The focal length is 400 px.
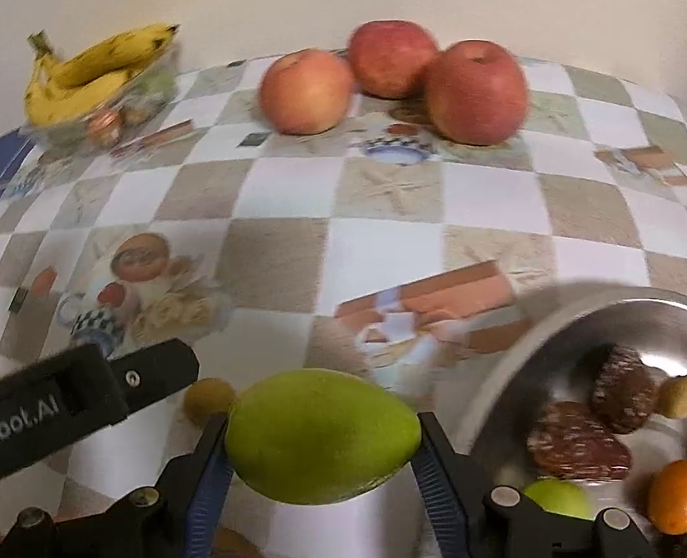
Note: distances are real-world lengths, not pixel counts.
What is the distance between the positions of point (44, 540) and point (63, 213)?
340 millimetres

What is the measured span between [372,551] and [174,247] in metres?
0.22

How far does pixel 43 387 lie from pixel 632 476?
23.7 centimetres

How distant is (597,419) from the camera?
0.457ft

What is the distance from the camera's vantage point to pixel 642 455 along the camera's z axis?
14.4 centimetres

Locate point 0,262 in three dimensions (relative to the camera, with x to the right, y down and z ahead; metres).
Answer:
(-0.337, -0.028, 0.285)

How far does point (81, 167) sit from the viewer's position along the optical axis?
13.33 inches

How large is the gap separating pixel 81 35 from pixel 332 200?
435mm

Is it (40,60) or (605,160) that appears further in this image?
(40,60)

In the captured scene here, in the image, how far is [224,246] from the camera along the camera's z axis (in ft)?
0.79

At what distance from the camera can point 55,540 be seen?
0.05 m

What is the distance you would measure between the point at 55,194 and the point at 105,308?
0.627 ft

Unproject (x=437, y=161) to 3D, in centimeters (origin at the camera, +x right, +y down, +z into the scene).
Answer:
(6.5, -8.1, 25.9)

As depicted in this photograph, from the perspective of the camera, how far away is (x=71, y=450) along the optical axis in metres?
0.18

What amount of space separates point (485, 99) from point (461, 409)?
0.19 meters

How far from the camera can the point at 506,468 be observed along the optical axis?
152 millimetres

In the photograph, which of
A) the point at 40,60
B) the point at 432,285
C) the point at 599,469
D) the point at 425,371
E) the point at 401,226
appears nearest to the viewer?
the point at 599,469

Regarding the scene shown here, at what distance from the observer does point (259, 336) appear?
0.682 ft

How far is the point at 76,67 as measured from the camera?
31.5cm

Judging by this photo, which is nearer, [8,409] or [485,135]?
[8,409]

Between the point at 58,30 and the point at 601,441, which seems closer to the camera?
the point at 601,441

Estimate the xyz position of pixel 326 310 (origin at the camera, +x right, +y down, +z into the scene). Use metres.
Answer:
(-0.009, 0.016, 0.210)

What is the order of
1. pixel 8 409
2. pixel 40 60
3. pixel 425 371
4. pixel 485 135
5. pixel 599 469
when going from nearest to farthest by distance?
1. pixel 8 409
2. pixel 599 469
3. pixel 425 371
4. pixel 485 135
5. pixel 40 60
